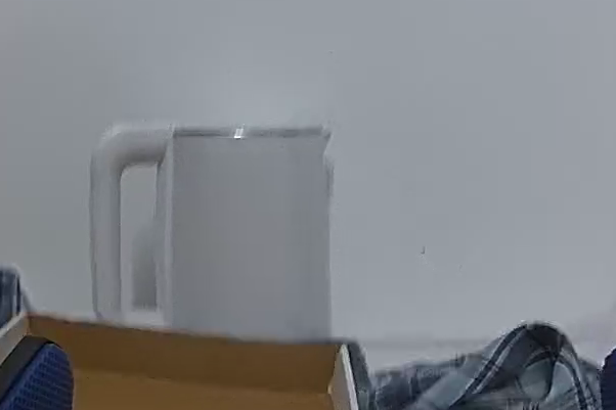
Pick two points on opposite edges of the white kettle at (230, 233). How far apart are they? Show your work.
Actual size ~ 18.3 cm
Opposite edges: (91, 233), (328, 233)
Size in pixels = 328 - 91 = 237 px
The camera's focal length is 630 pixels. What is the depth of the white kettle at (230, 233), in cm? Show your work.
Depth = focal length * actual size / size in pixels = 630 * 18.3 / 237 = 48.6 cm
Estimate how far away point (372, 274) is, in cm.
58.7
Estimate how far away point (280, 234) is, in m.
0.468
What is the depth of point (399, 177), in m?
0.579
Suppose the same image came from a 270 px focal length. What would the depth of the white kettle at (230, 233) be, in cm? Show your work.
Depth = focal length * actual size / size in pixels = 270 * 18.3 / 237 = 20.8 cm
